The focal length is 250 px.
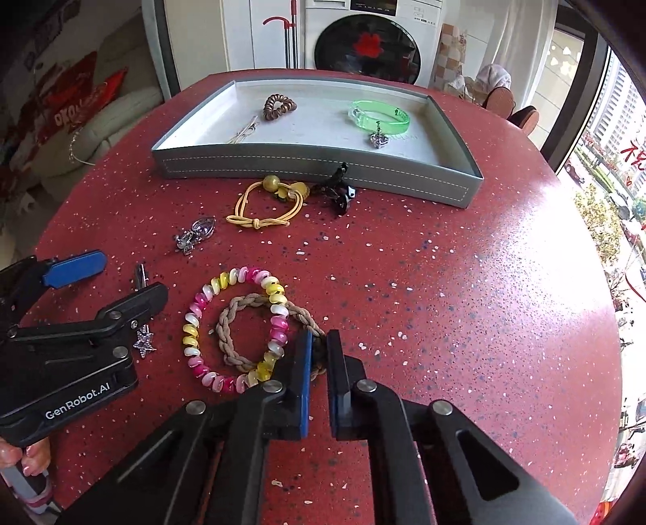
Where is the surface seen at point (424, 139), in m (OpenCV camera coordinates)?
(0.126, -0.158, 0.236)

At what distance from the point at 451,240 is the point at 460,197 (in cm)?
4.2

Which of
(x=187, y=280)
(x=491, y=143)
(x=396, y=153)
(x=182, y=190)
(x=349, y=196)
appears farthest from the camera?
(x=491, y=143)

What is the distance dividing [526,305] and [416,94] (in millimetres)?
303

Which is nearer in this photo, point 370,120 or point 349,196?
point 349,196

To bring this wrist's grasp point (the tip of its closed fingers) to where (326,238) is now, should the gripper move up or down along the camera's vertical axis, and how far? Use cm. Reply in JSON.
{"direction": "up", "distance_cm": 6.1}

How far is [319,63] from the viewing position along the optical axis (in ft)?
2.813

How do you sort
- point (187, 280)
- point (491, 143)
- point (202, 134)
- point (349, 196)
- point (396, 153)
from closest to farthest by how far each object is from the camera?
point (187, 280)
point (349, 196)
point (396, 153)
point (202, 134)
point (491, 143)

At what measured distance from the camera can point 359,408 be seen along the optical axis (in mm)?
73

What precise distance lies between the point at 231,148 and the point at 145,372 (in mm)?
168

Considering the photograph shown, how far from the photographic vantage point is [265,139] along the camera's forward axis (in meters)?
0.221

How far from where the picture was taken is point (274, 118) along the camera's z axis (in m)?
0.235

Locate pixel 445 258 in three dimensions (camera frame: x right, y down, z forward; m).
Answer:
(0.091, -0.013, 0.159)

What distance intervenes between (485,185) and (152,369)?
1.085 ft

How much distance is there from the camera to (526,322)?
13.4 cm

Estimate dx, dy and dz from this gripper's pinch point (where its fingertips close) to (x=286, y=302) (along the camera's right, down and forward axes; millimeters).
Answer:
(-17, -22, 7)

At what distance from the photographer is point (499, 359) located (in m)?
0.123

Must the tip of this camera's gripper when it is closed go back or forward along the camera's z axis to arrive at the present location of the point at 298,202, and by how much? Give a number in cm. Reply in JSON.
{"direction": "forward", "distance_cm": 3.7}

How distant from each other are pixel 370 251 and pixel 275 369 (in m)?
0.100

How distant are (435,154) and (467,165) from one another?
2.15 inches

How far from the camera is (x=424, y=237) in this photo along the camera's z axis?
6.61 inches

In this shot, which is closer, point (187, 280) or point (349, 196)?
point (187, 280)

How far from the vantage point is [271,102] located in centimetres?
24.2

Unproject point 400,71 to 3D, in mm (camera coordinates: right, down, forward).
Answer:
(392, -951, 814)

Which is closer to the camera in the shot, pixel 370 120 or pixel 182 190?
pixel 182 190

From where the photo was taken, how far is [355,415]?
7.0 cm

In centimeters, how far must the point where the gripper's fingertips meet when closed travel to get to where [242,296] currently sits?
5.1
